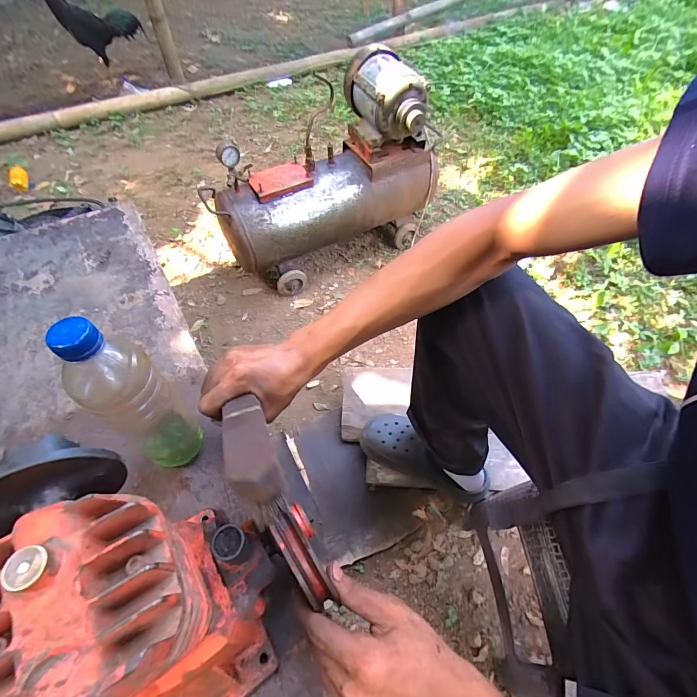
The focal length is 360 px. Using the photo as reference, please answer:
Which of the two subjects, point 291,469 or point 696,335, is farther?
point 696,335

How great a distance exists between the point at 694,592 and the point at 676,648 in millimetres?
51

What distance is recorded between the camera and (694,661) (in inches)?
12.31

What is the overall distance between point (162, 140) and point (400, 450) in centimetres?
178.9

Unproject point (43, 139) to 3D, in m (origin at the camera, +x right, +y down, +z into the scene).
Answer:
(-1.357, -0.928, 1.609)

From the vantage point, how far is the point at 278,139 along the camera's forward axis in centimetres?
170.2

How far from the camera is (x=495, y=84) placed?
1759mm

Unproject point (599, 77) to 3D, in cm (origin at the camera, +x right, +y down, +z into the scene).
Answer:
(117.0, -126.4, 169.0)

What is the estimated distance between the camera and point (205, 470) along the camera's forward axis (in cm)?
43.3

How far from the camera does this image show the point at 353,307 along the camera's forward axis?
0.38m

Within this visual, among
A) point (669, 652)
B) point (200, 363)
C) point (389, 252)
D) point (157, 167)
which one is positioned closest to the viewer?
point (669, 652)

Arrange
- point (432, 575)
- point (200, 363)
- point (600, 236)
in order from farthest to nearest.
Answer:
point (432, 575), point (200, 363), point (600, 236)

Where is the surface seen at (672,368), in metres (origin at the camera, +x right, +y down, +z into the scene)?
(0.856, 0.054, 0.956)

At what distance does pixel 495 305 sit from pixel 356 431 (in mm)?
523

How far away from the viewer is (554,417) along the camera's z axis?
400mm

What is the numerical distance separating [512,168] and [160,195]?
55.92 inches

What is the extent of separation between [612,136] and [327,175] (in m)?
1.22

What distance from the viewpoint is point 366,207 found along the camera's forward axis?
3.589ft

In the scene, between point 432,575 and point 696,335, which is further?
point 696,335

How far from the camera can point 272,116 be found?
6.053 feet

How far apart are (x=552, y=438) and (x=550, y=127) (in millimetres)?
1688

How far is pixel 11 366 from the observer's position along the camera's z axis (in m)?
0.51
